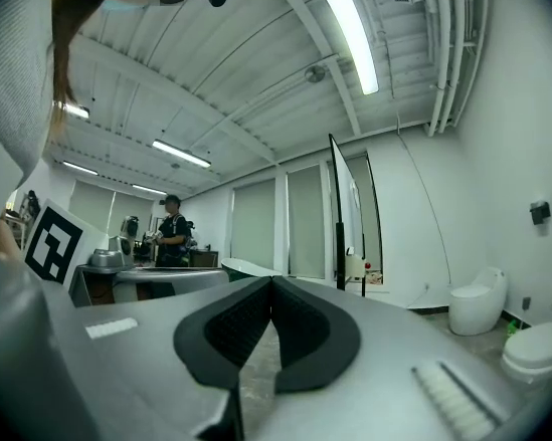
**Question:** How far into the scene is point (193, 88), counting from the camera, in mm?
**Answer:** That's 1272 mm.

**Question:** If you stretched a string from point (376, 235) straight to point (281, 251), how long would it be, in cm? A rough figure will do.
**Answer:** Best guess: 154 cm.

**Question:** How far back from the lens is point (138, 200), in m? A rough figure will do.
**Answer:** Roughly 4.06 m from the viewpoint.

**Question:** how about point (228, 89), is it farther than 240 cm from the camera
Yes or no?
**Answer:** No

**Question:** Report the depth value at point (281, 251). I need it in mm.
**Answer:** 2665 mm, roughly.

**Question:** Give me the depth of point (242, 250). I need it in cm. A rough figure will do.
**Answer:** Estimated at 332 cm.

